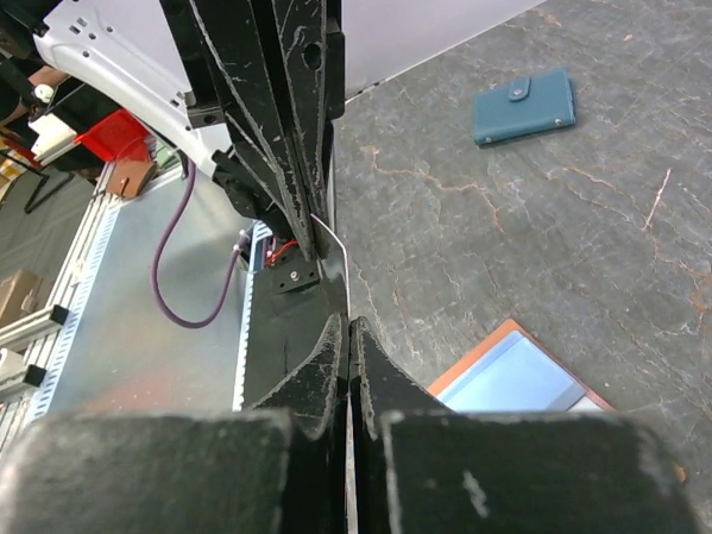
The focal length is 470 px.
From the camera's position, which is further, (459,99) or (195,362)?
(459,99)

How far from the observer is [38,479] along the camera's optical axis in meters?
0.031

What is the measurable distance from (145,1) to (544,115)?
570mm

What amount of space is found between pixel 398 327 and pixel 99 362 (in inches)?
17.89

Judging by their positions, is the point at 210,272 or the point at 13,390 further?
the point at 13,390

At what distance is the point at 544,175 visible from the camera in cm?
46.6

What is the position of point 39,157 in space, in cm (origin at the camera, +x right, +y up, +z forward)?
(-87.4, 30.2, 127.7)

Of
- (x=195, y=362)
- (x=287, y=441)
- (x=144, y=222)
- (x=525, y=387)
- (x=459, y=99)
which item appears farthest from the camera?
(x=144, y=222)

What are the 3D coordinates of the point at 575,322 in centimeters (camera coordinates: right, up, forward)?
(17.7, -4.5, 37.2)

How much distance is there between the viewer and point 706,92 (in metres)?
0.429

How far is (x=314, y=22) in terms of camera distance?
0.564ft

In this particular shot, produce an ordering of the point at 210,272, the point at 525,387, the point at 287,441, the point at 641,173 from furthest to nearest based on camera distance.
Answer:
the point at 210,272
the point at 641,173
the point at 525,387
the point at 287,441

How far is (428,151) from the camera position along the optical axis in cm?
56.8

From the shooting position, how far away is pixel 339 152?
2.147 ft

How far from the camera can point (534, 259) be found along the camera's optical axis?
0.420 meters

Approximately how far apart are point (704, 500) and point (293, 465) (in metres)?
0.343

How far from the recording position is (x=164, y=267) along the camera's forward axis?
70.4cm

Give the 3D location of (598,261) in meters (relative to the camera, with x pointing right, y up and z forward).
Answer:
(0.205, 0.005, 0.390)

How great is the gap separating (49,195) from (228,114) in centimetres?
370.2

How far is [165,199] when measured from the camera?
821 mm

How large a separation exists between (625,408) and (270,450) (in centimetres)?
36.0

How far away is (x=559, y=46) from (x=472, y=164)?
0.193m

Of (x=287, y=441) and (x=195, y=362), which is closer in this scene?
(x=287, y=441)
